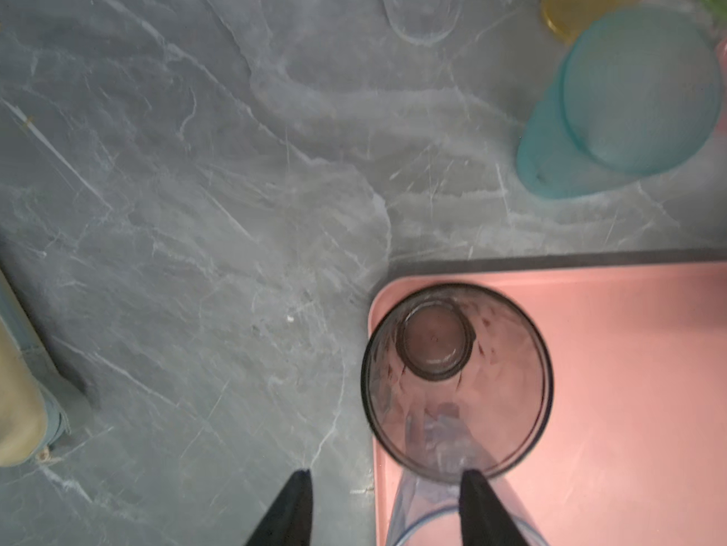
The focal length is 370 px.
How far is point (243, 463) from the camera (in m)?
0.313
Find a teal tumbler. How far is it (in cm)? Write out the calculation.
Location: (624, 118)
Edge pixels: (557, 74), (692, 154)
Span in the image = sqrt((692 - 557)^2 + (154 - 74)^2) = 157 px
Actual span: about 7.6 cm
Distance = focal length * actual span / span in the image = 370 * 7.6 / 157 = 17.9 cm
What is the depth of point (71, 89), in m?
0.323
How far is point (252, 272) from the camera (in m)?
0.314
